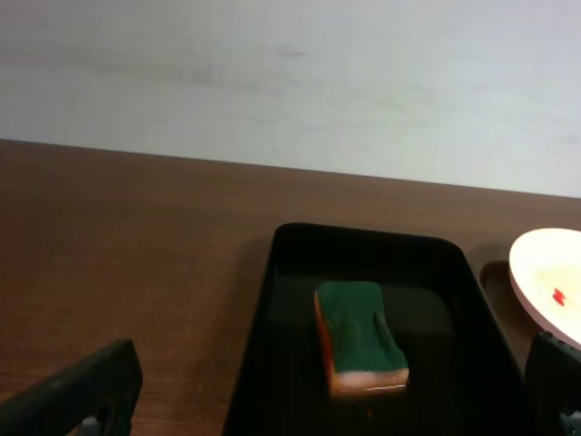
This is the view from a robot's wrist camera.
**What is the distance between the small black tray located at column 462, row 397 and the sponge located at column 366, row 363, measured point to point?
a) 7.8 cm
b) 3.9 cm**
a

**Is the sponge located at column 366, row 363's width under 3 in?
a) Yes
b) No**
a

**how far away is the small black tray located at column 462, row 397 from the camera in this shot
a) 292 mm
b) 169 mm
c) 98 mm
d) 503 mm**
a

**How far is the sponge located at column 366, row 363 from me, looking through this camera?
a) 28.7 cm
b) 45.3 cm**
a

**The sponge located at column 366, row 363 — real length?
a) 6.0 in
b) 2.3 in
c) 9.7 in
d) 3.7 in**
d

